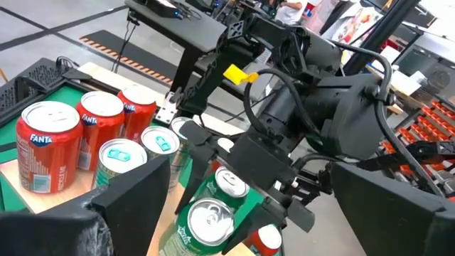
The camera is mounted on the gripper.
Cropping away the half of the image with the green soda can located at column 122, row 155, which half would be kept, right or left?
right
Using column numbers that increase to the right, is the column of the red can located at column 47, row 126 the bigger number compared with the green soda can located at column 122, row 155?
no
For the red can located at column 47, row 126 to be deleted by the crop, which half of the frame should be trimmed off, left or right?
left
